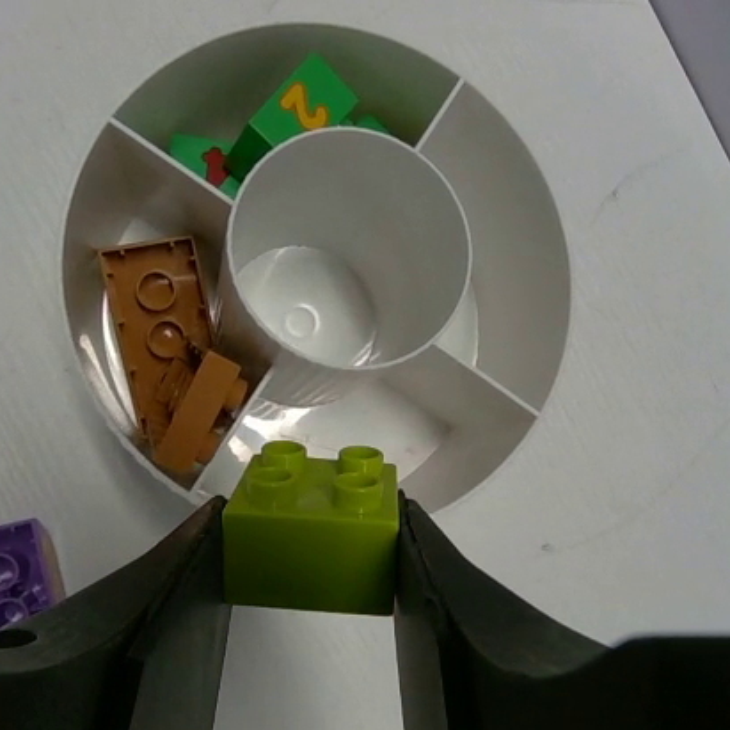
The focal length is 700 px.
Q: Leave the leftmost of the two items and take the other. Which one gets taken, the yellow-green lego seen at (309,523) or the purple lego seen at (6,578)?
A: the yellow-green lego
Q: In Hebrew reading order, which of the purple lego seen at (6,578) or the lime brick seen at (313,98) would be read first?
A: the lime brick
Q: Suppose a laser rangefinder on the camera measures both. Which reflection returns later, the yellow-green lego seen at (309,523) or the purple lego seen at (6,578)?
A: the purple lego
